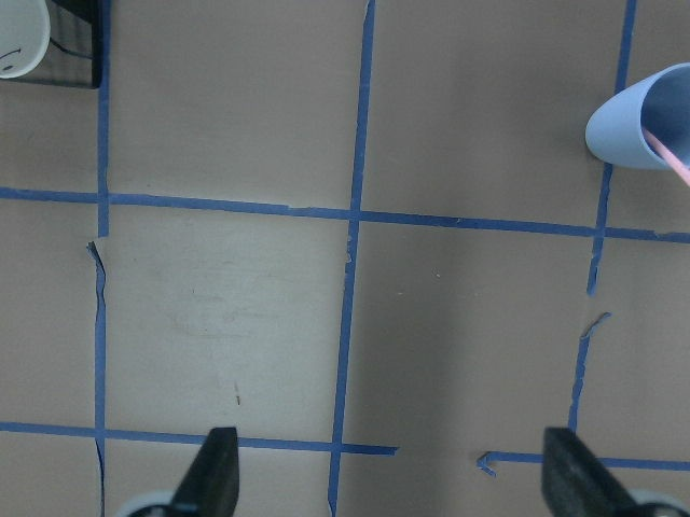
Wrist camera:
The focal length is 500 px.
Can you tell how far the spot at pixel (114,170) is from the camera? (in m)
0.472 m
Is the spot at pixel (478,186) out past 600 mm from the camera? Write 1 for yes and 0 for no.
0
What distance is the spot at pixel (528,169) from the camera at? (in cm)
47.9 cm
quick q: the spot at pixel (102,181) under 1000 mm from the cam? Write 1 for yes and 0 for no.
1
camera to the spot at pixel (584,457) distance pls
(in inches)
4.9 in
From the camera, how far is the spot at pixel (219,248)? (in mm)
483 mm
